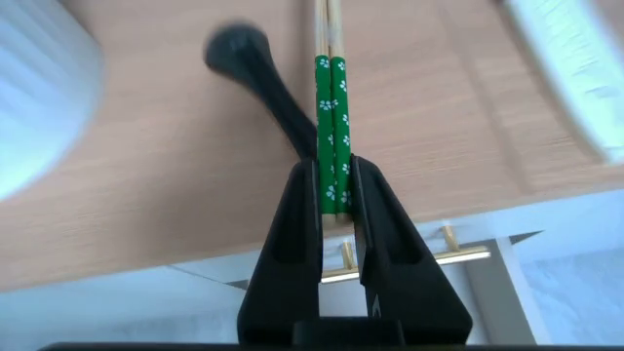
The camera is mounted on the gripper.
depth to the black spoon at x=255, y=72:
8.0 inches
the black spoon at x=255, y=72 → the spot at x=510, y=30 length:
7.3 inches
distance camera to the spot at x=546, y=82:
8.0 inches
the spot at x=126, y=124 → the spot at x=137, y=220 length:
3.0 inches
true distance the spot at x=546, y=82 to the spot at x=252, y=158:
7.7 inches
